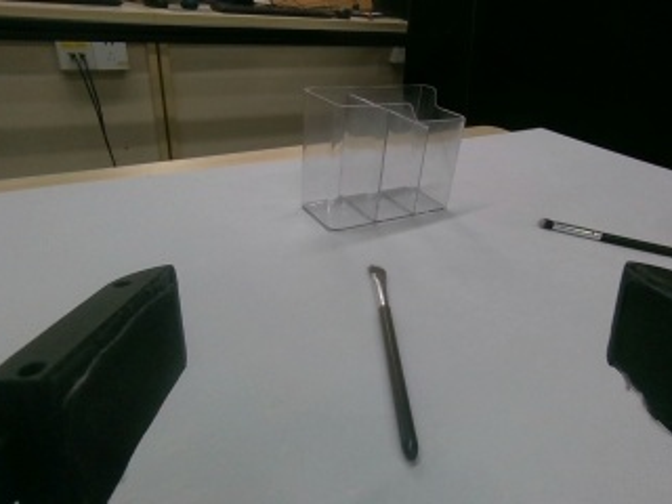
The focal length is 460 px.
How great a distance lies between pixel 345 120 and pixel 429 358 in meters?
0.174

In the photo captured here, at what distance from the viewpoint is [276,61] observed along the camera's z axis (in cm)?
159.7

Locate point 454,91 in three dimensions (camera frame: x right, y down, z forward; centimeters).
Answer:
(40.6, -55.0, 154.1)

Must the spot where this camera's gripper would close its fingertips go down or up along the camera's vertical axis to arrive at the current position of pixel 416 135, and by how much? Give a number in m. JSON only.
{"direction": "up", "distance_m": 0.100}

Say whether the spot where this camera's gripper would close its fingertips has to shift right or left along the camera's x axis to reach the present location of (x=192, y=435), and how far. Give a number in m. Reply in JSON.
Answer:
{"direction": "left", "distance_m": 0.076}

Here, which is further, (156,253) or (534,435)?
(156,253)

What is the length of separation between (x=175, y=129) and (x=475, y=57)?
1022 mm

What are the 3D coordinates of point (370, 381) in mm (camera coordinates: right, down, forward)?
(18, 66, 233)

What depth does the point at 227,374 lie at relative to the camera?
23.1cm

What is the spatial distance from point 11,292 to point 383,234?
10.04 inches

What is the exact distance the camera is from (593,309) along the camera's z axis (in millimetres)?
299

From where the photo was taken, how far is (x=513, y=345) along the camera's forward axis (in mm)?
263

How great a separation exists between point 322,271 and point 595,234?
248mm

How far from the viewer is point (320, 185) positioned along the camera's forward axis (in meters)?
0.365

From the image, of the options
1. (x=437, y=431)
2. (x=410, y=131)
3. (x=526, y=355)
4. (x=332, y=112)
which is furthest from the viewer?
(x=410, y=131)

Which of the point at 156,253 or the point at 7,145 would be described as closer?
the point at 156,253

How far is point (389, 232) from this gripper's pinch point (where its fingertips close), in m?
0.267

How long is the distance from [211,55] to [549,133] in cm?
115.3

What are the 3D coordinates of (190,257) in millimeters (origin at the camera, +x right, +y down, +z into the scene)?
(-102, 4, 323)

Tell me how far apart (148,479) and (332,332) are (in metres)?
0.118

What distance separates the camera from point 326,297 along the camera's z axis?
0.293 meters

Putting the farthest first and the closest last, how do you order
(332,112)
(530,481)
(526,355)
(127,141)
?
(127,141), (332,112), (526,355), (530,481)

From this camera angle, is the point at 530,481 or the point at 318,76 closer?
the point at 530,481

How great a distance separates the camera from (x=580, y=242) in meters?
0.383

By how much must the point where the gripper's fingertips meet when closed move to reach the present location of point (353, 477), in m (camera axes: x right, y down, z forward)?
(-0.006, 0.085, 0.073)

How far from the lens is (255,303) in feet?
0.926

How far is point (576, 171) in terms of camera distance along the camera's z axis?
0.547 meters
